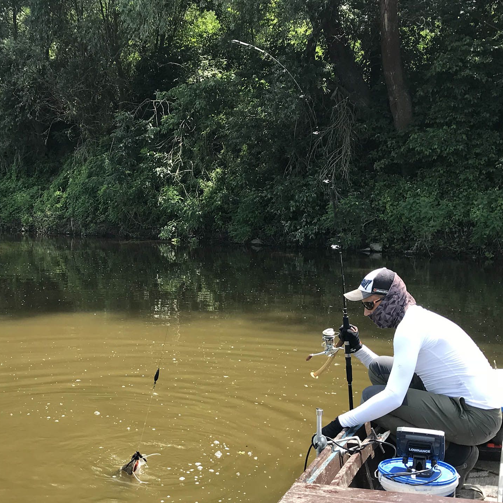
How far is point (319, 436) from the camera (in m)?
3.686
